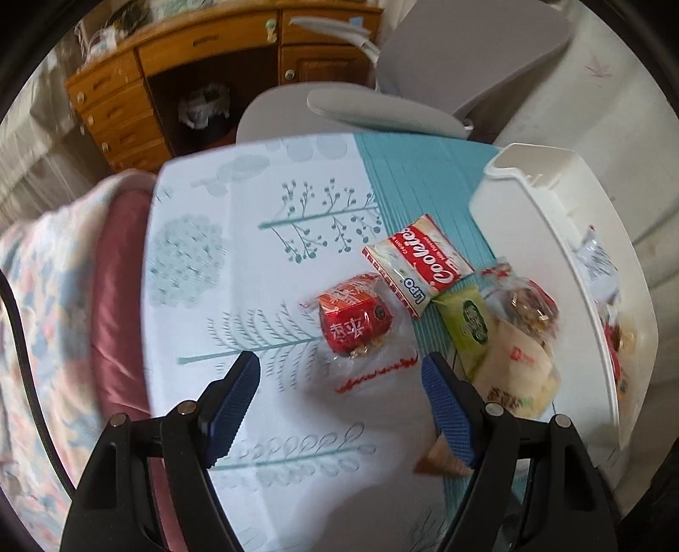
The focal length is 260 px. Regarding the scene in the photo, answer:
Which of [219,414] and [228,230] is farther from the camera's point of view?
[228,230]

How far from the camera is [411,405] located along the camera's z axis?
176 mm

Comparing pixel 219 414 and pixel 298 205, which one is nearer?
pixel 219 414

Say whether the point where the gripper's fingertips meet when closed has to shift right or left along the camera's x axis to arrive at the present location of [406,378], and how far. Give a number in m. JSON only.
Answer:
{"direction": "right", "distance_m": 0.051}

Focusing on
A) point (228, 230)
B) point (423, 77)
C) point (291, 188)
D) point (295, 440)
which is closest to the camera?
point (295, 440)

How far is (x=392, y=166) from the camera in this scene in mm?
251

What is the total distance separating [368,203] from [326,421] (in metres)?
0.186

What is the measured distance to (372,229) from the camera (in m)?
0.221

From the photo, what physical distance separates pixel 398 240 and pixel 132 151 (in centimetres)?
120.4

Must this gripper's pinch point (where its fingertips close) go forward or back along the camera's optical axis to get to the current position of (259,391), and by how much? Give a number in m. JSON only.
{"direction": "forward", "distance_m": 0.037}

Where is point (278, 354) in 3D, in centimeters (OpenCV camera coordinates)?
(-4.2, 4.7, 17.7)

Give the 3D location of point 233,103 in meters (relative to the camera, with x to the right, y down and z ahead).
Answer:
(-0.536, -0.944, 1.011)

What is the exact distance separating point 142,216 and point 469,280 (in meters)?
0.552

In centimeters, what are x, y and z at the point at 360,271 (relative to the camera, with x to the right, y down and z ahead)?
(1.7, -1.3, 20.5)

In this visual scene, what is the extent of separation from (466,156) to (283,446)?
14.63 inches

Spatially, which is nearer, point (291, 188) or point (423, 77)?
point (291, 188)

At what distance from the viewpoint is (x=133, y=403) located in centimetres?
28.8

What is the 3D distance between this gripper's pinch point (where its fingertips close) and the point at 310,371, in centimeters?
5.5

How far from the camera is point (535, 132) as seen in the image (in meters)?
0.318

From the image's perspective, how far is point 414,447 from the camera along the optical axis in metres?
0.165

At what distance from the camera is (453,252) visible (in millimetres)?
210

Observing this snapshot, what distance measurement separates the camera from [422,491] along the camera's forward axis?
15.2cm

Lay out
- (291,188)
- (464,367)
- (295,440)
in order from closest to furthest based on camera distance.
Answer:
(295,440)
(464,367)
(291,188)

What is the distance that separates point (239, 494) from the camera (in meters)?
0.137

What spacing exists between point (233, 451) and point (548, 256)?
0.282 meters

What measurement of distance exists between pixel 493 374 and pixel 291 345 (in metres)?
0.145

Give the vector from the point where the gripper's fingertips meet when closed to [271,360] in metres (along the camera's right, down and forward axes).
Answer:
(-0.047, 0.016, 0.045)
